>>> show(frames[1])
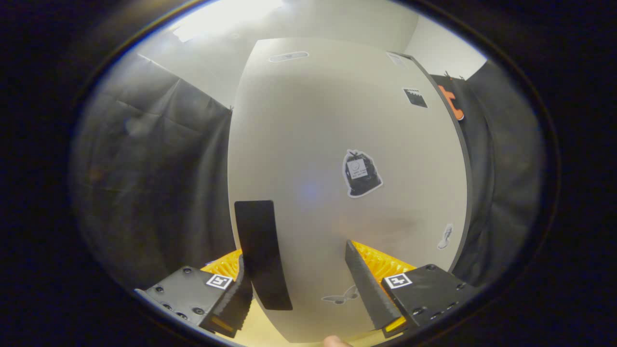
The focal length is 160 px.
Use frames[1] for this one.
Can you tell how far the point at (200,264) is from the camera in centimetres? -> ~48.6 centimeters
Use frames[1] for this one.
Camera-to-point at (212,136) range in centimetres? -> ~71.5 centimeters
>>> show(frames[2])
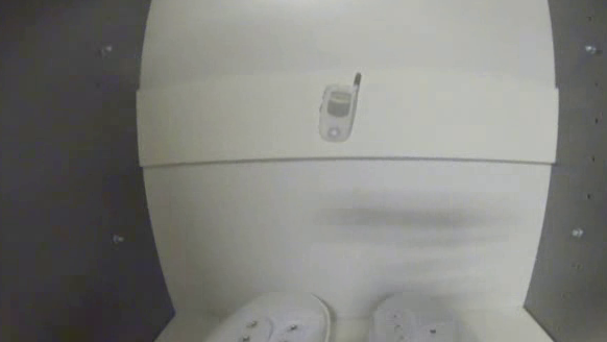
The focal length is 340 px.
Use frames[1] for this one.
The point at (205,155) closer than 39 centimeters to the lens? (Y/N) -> N
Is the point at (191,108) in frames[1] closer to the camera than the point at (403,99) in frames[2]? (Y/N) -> N
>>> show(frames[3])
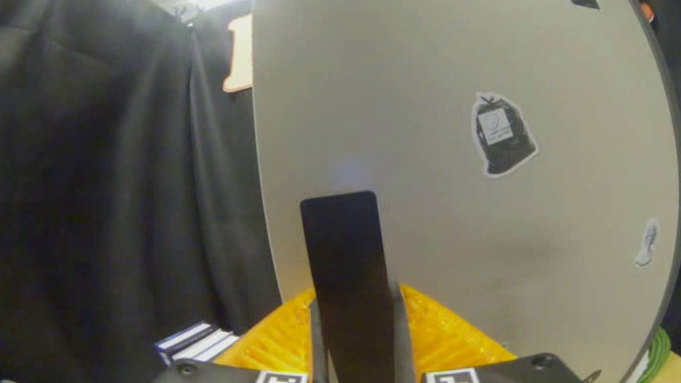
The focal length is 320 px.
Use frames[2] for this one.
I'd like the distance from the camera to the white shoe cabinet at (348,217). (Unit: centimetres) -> ~24.9 centimeters
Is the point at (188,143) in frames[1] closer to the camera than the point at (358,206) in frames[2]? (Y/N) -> N
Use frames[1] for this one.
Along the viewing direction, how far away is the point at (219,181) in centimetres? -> ~72.4 centimeters
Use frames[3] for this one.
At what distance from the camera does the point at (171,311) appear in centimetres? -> ~66.6 centimeters
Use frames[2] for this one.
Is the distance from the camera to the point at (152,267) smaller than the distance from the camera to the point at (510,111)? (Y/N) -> N
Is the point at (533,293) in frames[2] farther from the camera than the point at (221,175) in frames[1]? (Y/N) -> N
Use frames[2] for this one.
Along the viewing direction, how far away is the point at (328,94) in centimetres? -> ~23.6 centimeters
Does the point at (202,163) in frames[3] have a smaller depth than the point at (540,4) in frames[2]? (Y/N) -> N
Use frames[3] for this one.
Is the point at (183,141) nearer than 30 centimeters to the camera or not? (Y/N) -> N
